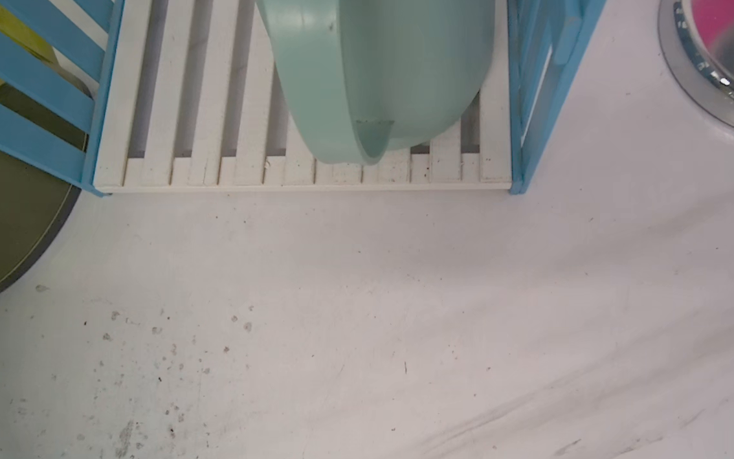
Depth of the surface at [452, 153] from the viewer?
10.5 in, roughly.
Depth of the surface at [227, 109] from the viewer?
12.6 in, roughly.
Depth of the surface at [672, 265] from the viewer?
9.4 in, roughly.
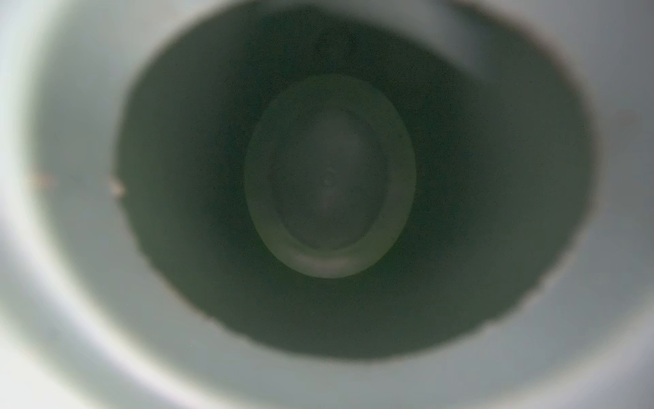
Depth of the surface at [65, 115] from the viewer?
1.2 in, roughly.
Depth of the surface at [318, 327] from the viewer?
2.6 in, roughly.
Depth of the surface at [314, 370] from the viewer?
1.8 in, roughly.
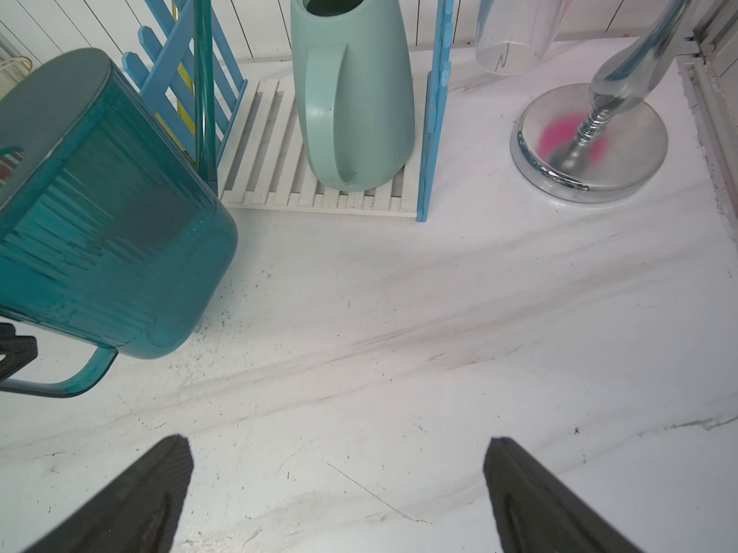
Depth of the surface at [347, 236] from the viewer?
14.6 in, roughly.
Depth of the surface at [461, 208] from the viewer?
14.7 in, roughly.
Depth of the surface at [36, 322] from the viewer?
6.9 in, roughly.
